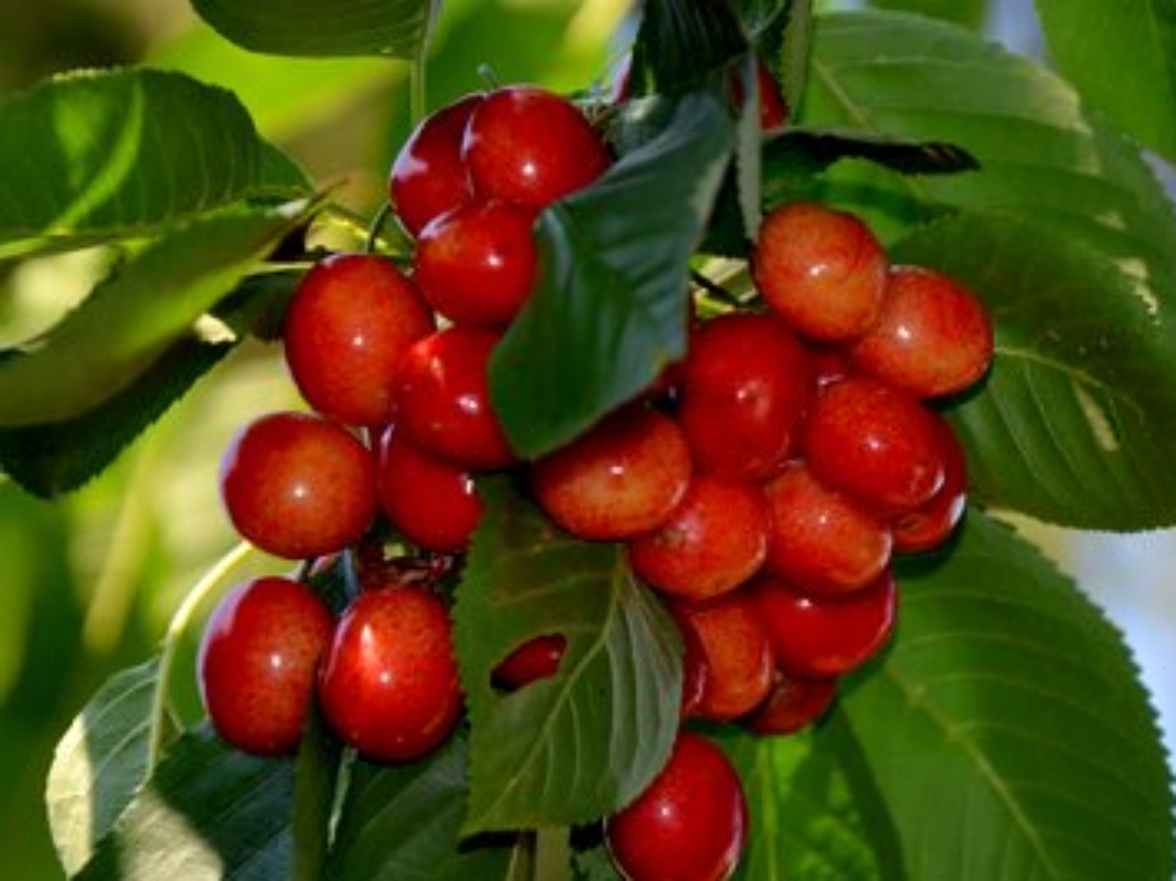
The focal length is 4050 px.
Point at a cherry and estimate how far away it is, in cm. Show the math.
Pixel: (263, 664)
Endpoints: (246, 750), (279, 577)
Apparent size = sqrt((279 - 246)^2 + (750 - 577)^2) = 176 px
Actual size: about 2.3 cm
Depth = focal length * actual size / apparent size = 4050 * 2.3 / 176 = 52.9 cm
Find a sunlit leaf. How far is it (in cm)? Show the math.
Pixel: (591, 690)
Endpoints: (508, 485), (578, 823)
Apparent size = sqrt((578 - 508)^2 + (823 - 485)^2) = 345 px
Actual size: about 4.3 cm
Depth = focal length * actual size / apparent size = 4050 * 4.3 / 345 = 50.5 cm
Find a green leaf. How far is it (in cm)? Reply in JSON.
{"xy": [1005, 150], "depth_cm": 60.4}
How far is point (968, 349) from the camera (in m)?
0.516
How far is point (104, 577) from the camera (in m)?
0.689
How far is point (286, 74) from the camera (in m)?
0.694
